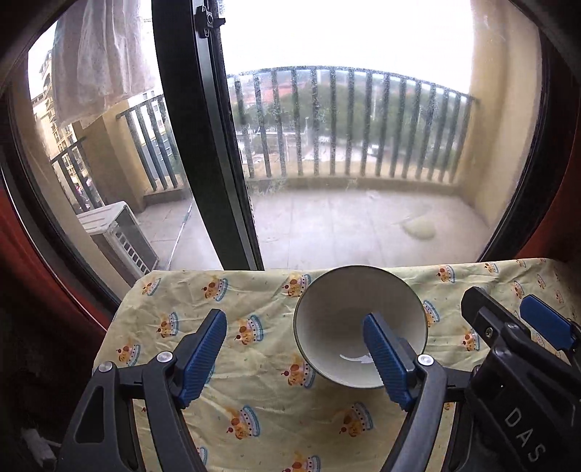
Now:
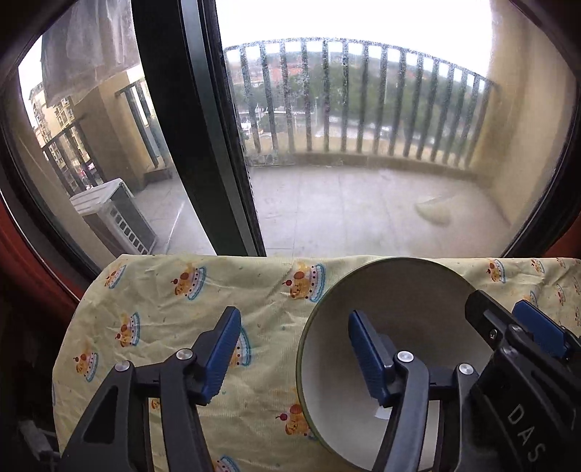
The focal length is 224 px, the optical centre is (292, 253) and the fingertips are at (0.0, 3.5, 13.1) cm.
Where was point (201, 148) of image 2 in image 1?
[210, 172]
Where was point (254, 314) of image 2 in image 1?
[263, 308]
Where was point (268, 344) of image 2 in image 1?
[275, 326]
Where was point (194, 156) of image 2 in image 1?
[204, 180]
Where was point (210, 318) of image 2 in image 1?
[232, 313]
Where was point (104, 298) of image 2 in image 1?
[144, 303]
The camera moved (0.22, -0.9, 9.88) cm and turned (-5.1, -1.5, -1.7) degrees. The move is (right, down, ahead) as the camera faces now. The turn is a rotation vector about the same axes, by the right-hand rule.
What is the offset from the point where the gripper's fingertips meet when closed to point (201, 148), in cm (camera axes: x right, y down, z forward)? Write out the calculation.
Match in image 1: (210, 172)
Lens distortion: too large to triangulate
Depth by eye ≈ 25.2 cm
Right of the camera ≈ -12.0 cm
Down from the camera ≈ -13.9 cm
From the fingertips = (right, down, depth) - fingertips = (-12.0, -13.9, 25.2) - (0.0, 3.5, 13.1) = (-12.0, -17.4, 12.1) cm
If I closed now, would that point be between the fingertips? no
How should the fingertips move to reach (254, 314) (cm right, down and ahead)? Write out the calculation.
Match in image 1: (263, 308)
Lens distortion: small
With the camera's turn undone = (263, 308) rotated by (5.1, 1.5, 1.7) degrees = (268, 286)
Parallax in y = 286 - 314 = -28 px
Pixels from centre = 286 - 253 = 33 px
Depth = (focal length · move down - pixels from centre · move ahead) / parallax = (224 · (-0.9) - 33 · 9.88) / (-28) = (-201.6 - 326.04) / (-28) = -527.64 / (-28) = 18.8 cm
Right of the camera ≈ -3.4 cm
Down from the camera ≈ 5.3 cm
From the fingertips = (right, down, depth) - fingertips = (-3.4, 5.3, 18.8) - (0.0, 3.5, 13.1) = (-3.4, 1.8, 5.7) cm
If I closed now, would that point be between the fingertips? no
